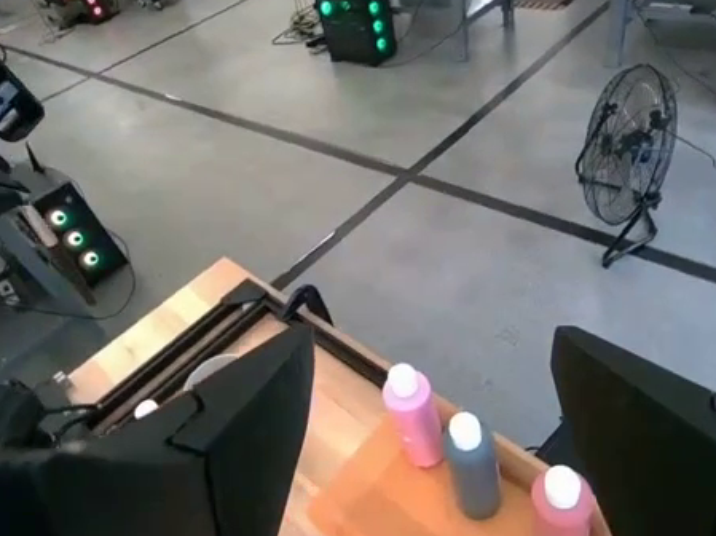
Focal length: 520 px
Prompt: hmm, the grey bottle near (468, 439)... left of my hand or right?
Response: Right

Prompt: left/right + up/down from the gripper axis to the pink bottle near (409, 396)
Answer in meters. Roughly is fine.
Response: Right: 0.01 m, down: 0.26 m

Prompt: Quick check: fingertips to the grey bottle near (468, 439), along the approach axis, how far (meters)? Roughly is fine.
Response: Approx. 0.28 m

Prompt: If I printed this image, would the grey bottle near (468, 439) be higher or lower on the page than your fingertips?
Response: Lower

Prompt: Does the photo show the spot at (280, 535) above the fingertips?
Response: No

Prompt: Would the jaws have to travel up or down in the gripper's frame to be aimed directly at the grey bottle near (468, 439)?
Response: Down

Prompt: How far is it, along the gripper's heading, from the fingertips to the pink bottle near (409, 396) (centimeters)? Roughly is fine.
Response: Approx. 34 cm

